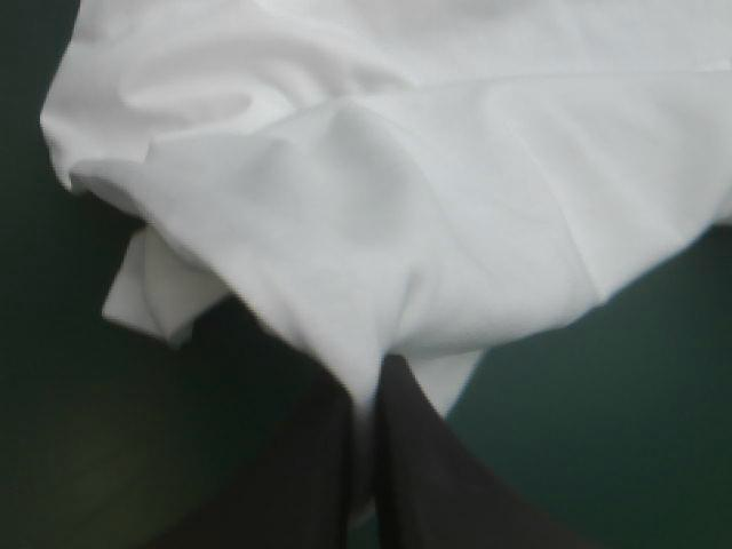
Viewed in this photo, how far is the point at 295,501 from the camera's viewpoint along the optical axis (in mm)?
67

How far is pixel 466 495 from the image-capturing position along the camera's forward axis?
0.226 ft

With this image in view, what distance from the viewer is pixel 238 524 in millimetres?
62

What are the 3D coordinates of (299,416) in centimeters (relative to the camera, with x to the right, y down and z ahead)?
(-1.0, 2.8, 9.1)

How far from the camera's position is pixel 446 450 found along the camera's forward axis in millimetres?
81

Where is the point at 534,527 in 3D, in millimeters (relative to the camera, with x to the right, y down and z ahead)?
(19, 31, 62)

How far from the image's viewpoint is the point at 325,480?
73mm

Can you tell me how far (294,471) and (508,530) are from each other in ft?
0.092

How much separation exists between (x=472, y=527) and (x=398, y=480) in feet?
0.046

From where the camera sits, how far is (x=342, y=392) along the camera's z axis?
98mm

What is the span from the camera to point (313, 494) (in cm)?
6.9

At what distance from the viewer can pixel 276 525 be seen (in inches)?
2.44

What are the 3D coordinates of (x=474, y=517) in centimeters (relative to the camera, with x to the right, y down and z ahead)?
(1.3, 3.0, 6.4)

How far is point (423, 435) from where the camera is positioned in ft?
0.278

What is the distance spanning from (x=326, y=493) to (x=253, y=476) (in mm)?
10
